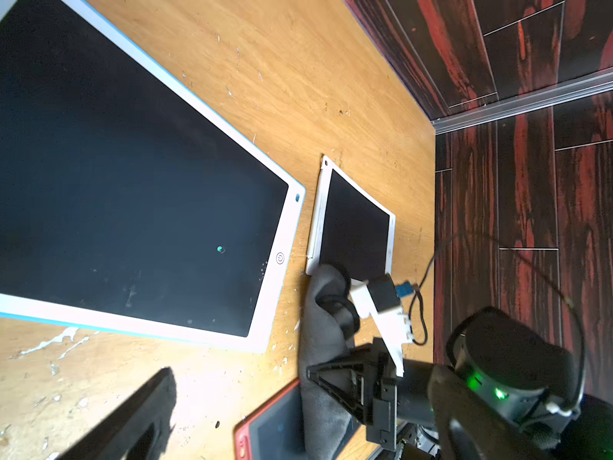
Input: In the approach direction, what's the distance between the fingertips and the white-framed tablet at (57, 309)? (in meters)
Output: 0.06 meters
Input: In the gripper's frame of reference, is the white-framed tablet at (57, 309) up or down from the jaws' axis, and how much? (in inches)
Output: down 1 inch
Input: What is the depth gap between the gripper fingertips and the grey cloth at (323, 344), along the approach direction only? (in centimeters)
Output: 16 centimeters
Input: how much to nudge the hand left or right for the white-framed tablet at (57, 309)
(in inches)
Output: left 6 inches
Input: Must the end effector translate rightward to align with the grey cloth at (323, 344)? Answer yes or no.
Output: yes
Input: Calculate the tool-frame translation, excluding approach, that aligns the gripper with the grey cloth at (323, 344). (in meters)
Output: right 0.03 meters / down 0.16 meters
